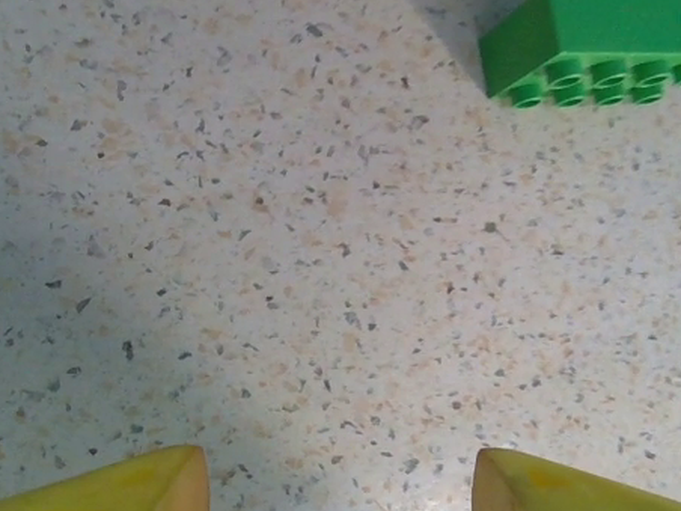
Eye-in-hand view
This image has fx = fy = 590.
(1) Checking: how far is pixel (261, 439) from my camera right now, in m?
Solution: Somewhere near 0.140 m.
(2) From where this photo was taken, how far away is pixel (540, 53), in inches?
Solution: Maybe 6.2 in.
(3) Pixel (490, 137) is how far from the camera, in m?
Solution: 0.177 m.
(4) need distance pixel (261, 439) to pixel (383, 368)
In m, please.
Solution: They're about 0.036 m apart.
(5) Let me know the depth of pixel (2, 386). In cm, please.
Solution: The depth is 12.3 cm.
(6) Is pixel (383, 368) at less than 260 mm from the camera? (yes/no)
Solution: yes
